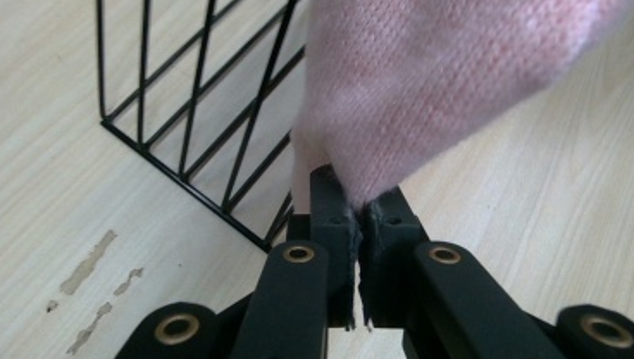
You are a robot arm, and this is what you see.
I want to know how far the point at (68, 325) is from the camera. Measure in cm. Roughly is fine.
19 cm
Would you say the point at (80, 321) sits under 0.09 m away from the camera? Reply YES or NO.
NO
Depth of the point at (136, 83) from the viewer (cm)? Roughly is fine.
24 cm
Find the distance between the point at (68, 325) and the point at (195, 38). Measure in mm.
191 mm
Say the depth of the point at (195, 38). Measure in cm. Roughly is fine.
26 cm
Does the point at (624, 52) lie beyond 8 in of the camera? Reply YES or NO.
YES
